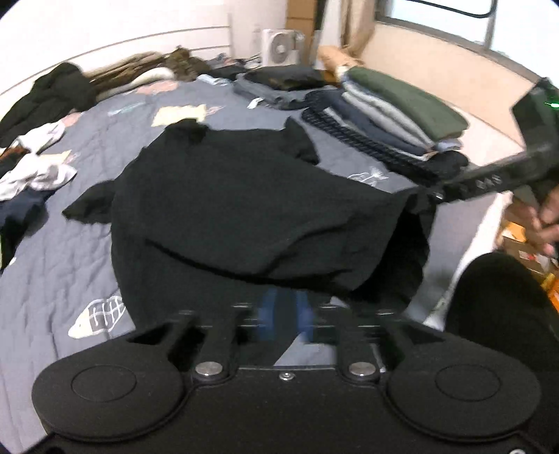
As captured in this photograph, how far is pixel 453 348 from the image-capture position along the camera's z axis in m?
0.061

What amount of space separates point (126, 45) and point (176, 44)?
0.352 m

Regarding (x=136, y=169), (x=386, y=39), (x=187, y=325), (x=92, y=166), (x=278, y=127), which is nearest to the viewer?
(x=187, y=325)

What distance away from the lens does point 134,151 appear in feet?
1.925

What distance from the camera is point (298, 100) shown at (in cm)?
79.9

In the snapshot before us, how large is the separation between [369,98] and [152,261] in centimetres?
58.7

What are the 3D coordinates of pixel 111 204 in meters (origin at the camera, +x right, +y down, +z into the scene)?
(-0.316, -0.049, 0.395)

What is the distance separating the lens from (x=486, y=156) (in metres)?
1.148

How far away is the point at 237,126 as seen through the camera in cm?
70.9

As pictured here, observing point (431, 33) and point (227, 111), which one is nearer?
point (227, 111)

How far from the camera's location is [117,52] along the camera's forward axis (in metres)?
1.056

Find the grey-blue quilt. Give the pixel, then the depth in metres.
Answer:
(63, 262), 0.315 metres

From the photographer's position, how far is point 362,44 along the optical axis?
135.7 cm

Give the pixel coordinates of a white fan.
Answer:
[280,47]

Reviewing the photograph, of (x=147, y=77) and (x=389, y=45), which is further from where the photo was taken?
(x=389, y=45)

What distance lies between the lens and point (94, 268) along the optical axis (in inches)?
12.60

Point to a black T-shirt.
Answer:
(245, 210)

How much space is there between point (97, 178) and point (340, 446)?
0.660 meters

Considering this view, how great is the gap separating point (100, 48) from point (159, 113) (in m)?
0.960

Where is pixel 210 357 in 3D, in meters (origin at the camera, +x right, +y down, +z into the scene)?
(-0.021, 0.035, 0.065)
